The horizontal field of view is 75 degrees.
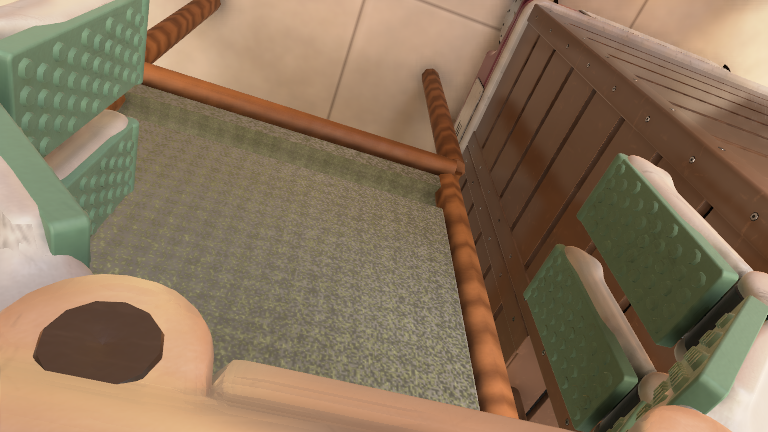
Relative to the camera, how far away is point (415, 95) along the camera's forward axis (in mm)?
1047

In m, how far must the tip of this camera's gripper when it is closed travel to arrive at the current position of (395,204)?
0.437

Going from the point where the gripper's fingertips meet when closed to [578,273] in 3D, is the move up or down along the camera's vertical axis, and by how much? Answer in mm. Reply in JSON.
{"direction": "down", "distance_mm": 27}

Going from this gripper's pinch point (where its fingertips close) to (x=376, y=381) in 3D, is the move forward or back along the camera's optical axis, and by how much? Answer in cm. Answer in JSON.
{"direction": "forward", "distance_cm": 23.1}

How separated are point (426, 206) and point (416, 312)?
180 mm

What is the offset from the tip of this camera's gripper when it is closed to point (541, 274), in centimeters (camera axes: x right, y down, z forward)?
(4.8, 2.8, 1.6)

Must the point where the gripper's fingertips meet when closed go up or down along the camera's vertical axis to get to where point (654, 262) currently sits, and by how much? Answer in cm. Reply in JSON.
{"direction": "down", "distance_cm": 2.1}

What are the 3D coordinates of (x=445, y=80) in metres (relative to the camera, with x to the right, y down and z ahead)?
(0.125, -0.276, 1.030)

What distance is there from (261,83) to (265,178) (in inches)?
22.71

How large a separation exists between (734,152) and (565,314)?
14.22 inches

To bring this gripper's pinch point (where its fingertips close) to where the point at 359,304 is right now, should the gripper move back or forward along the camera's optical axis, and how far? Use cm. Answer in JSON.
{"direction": "forward", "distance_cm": 28.8}

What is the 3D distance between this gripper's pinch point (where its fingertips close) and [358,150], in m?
0.550

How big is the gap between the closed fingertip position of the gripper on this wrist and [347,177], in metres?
0.514

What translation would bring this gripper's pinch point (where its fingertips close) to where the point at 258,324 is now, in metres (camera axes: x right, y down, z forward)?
(-0.087, 0.090, 0.236)

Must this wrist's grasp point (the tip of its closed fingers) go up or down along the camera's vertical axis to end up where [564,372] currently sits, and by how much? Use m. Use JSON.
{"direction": "down", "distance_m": 0.050}

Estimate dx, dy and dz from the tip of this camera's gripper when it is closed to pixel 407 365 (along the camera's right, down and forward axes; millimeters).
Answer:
(21, 124, 253)

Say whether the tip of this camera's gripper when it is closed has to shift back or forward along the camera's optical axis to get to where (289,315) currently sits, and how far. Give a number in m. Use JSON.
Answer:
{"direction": "forward", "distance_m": 0.253}

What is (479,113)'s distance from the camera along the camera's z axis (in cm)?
90.3

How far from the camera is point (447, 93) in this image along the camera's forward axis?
1045 millimetres

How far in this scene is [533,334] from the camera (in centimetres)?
53.5
